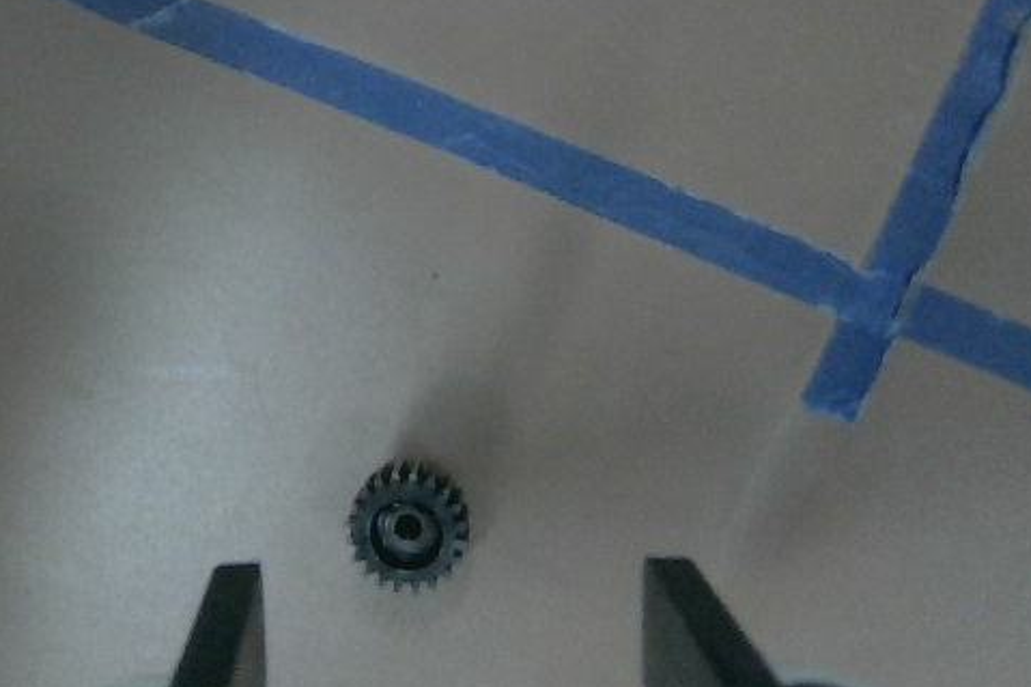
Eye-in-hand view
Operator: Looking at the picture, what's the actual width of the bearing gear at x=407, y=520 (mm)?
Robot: Around 22 millimetres.
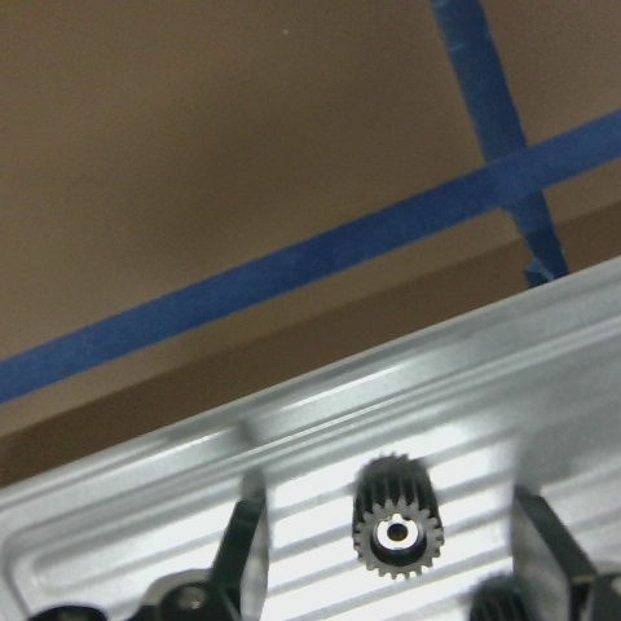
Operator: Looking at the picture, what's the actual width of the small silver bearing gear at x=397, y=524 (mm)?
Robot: Around 20 millimetres.
